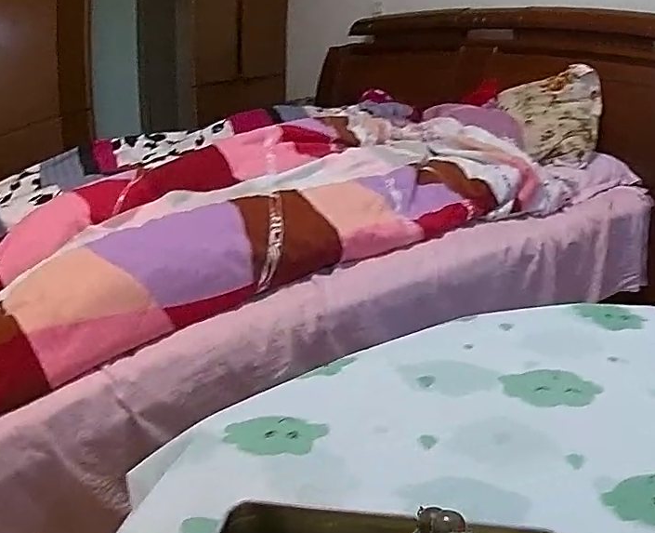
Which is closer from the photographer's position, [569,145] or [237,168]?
[237,168]

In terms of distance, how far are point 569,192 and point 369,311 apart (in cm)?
75.4

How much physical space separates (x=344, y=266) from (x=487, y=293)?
31.3cm

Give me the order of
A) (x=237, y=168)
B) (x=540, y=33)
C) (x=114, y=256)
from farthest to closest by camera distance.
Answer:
1. (x=540, y=33)
2. (x=237, y=168)
3. (x=114, y=256)

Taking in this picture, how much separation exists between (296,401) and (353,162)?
3.332 ft

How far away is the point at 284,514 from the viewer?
0.231m

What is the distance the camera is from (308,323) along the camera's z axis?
0.919 m

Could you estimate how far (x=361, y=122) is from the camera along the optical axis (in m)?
1.795

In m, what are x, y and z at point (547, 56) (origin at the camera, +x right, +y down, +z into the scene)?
(0.720, -0.798, 1.872)

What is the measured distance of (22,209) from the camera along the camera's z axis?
1429 millimetres

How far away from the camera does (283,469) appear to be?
31.1 centimetres

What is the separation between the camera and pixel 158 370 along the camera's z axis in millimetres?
785

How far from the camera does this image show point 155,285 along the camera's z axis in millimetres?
844

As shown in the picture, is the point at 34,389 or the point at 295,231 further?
the point at 295,231

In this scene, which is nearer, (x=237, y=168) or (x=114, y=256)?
(x=114, y=256)

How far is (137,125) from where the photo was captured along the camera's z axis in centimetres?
385.5

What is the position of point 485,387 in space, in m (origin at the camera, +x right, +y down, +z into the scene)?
(0.108, 0.082, 0.373)

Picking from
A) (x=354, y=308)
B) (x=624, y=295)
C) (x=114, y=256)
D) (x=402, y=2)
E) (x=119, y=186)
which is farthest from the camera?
(x=402, y=2)

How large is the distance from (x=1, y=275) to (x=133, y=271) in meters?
0.325

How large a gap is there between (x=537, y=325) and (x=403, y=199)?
2.580 feet

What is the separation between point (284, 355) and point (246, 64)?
2935 mm

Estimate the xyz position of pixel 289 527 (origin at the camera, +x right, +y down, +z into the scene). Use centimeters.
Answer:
(-2.0, 11.2, 23.4)

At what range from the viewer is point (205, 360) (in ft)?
2.687
